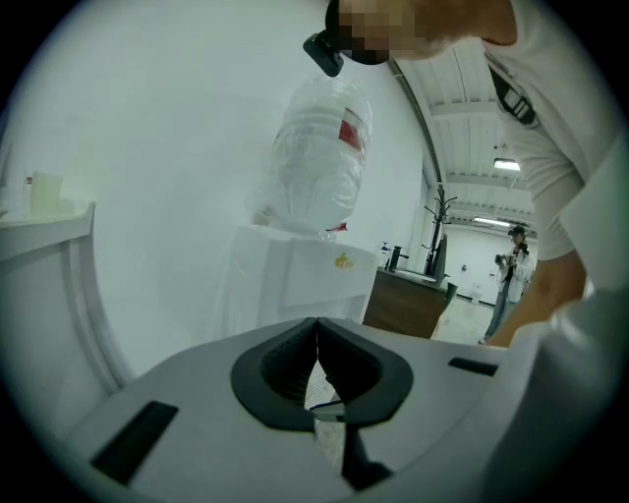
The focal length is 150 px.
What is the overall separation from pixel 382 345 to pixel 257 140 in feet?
1.726

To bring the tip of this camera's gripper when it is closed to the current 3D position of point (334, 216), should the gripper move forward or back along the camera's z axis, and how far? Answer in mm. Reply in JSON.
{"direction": "forward", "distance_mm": 223}

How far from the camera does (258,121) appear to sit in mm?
356

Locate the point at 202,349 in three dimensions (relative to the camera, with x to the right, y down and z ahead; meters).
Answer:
(-0.059, 0.052, 0.058)

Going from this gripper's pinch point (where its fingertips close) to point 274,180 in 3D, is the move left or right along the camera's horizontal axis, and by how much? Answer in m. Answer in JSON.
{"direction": "left", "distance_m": 0.091}

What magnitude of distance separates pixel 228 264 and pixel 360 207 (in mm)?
678

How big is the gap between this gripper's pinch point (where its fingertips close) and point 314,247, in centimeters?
12.1

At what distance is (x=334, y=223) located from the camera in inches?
13.47

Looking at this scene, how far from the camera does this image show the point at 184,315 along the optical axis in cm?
31.4

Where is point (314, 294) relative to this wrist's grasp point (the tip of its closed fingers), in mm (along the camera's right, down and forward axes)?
(-10, 18, 122)

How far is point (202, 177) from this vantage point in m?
0.302

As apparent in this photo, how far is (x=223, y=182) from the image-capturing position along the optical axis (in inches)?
13.30

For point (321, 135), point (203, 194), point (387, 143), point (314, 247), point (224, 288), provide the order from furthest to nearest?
point (387, 143) → point (224, 288) → point (203, 194) → point (321, 135) → point (314, 247)

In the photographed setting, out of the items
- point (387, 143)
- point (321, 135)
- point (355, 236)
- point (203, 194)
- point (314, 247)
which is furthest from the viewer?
point (387, 143)

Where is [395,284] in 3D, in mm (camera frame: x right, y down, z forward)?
(441, 191, 750)

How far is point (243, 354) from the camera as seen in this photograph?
2.36 inches

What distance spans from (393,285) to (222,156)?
3.037ft

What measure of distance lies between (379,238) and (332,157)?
2.752ft

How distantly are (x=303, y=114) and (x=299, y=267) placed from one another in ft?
1.039

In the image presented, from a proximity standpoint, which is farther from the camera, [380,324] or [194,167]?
[380,324]

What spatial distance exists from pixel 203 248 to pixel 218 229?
6.3 cm

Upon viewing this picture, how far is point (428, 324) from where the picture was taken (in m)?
0.603

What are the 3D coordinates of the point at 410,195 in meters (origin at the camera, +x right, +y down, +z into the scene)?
(1.055, -0.601, 1.438)

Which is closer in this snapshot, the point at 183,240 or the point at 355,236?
the point at 183,240

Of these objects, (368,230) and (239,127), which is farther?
(368,230)

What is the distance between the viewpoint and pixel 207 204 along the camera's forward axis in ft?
1.062

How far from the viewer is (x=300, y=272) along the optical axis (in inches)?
8.20
